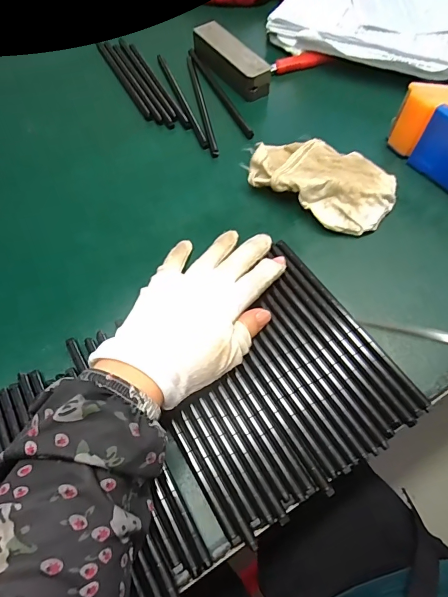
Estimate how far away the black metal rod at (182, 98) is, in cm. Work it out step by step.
Opposite edges: (158, 54), (206, 148)
Real span ≈ 12.1 cm
Apparent span = √((206 - 158)² + (148 - 54)²) = 106 px
Focal length ≈ 380 px
Distance = focal length · real span / apparent span = 380 · 12.1 / 106 = 43.4 cm
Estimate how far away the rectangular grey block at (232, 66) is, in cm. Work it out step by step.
Opposite edges: (194, 27), (268, 93)
Real span ≈ 11.7 cm
Apparent span = √((268 - 194)² + (93 - 27)²) = 99 px
Distance = focal length · real span / apparent span = 380 · 11.7 / 99 = 44.9 cm
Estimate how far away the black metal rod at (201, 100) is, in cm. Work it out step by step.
Opposite edges: (188, 54), (216, 157)
Real span ≈ 12.1 cm
Apparent span = √((216 - 188)² + (157 - 54)²) = 107 px
Distance = focal length · real span / apparent span = 380 · 12.1 / 107 = 43.0 cm
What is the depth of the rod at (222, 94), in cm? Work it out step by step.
Opposite edges: (190, 49), (253, 137)
Real span ≈ 12.5 cm
Apparent span = √((253 - 190)² + (137 - 49)²) = 108 px
Distance = focal length · real span / apparent span = 380 · 12.5 / 108 = 44.0 cm
